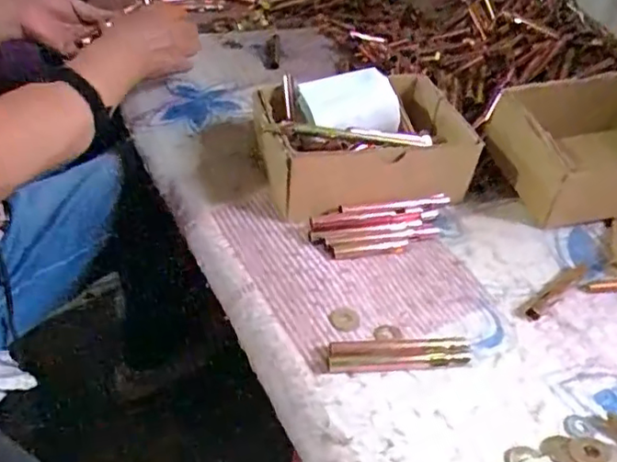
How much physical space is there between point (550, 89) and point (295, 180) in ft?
0.932

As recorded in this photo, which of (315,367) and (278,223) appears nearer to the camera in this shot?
(315,367)

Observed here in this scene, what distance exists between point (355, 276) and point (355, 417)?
0.128m

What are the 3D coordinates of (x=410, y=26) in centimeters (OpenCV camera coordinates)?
(13.8, -27.8, 81.4)

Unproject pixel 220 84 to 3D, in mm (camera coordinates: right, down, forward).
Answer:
(-104, -174, 704)

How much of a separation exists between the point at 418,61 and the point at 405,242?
31.0cm

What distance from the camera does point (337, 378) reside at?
1.377 ft

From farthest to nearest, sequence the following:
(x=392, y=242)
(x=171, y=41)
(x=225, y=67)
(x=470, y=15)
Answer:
(x=470, y=15), (x=225, y=67), (x=171, y=41), (x=392, y=242)

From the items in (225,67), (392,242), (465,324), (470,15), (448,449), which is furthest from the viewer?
(470,15)

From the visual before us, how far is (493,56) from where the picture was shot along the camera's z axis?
740 millimetres

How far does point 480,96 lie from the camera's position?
70.7 centimetres

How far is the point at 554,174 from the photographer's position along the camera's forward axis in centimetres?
54.6

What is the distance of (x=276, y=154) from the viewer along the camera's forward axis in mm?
534

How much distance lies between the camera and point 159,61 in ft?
2.154

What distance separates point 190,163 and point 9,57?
26.9 cm

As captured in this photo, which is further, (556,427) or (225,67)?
(225,67)

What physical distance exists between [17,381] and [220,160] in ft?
1.020

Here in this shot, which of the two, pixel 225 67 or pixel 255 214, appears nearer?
pixel 255 214

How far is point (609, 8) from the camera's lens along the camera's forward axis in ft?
2.743

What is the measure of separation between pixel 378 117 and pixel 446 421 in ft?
0.929

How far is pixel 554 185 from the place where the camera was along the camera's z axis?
53.5 cm

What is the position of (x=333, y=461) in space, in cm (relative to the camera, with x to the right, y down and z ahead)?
(1.6, 14.6, 38.2)

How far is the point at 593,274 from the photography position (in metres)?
0.521
